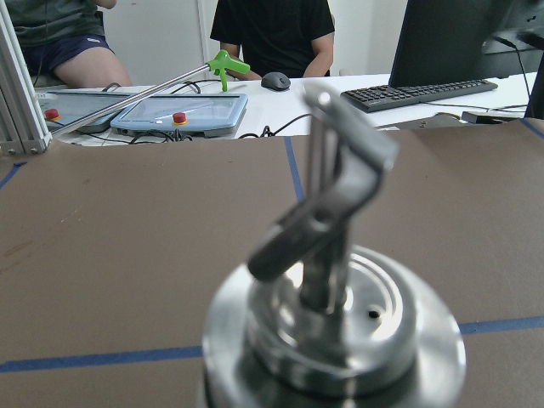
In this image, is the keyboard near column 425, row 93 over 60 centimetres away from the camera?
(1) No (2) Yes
2
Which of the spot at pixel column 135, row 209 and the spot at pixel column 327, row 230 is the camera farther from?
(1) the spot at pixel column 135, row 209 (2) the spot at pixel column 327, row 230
1
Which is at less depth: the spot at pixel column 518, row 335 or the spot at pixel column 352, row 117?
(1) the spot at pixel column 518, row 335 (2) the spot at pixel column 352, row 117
2
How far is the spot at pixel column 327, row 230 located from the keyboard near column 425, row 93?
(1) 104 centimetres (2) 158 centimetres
1
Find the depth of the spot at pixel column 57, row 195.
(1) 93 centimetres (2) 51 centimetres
2
